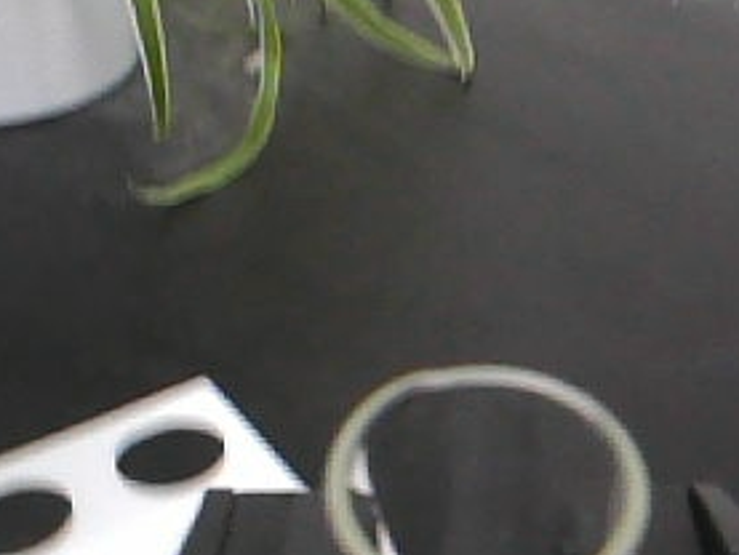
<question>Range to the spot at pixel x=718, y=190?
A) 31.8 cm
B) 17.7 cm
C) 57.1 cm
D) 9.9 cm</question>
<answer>C) 57.1 cm</answer>
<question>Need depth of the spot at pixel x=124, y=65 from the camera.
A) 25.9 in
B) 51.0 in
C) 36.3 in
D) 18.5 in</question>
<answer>A) 25.9 in</answer>
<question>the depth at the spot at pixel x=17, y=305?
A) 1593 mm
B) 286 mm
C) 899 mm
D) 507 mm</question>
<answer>D) 507 mm</answer>
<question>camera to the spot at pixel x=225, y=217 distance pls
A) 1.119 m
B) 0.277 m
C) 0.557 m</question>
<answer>C) 0.557 m</answer>
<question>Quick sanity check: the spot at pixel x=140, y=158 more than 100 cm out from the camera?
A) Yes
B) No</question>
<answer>B) No</answer>
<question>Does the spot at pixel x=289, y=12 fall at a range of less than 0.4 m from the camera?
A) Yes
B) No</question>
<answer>B) No</answer>
